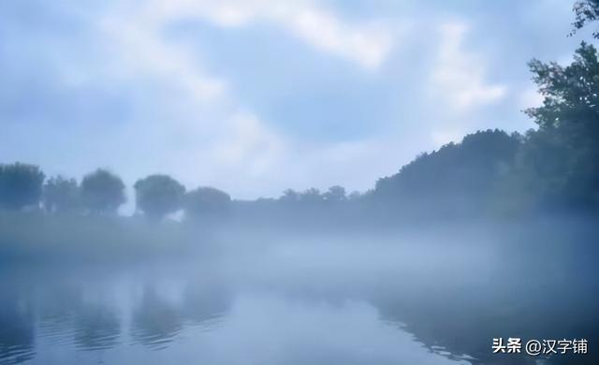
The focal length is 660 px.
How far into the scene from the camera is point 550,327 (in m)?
20.9

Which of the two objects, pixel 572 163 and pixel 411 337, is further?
pixel 572 163

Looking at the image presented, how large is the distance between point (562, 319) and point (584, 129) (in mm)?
9342

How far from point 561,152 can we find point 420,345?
716 inches

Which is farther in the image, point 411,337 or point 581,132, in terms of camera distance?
point 581,132

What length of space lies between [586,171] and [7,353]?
2558cm

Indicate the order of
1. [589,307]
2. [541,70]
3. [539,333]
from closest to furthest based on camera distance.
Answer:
[539,333] < [589,307] < [541,70]

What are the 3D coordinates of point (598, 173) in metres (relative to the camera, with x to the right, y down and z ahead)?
(13.78, -0.41, 30.30)

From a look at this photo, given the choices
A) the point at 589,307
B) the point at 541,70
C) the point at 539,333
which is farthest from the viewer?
the point at 541,70

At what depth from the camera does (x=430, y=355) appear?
1905 centimetres

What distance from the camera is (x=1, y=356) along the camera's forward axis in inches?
816

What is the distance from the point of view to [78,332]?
25594 millimetres

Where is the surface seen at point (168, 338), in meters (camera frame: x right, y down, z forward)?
(-4.70, 5.61, 23.67)

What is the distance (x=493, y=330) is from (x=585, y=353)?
620cm

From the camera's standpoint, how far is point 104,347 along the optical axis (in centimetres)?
2189

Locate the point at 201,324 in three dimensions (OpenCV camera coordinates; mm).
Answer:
(-4116, 5967, 27672)

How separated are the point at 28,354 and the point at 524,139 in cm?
4239

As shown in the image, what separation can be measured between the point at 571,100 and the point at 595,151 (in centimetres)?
275

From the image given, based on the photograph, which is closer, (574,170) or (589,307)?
(589,307)

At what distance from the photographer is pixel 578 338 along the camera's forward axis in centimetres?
1800

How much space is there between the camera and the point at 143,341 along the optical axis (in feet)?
76.0

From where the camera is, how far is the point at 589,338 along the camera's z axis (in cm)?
1780

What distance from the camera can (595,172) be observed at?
30.3 m
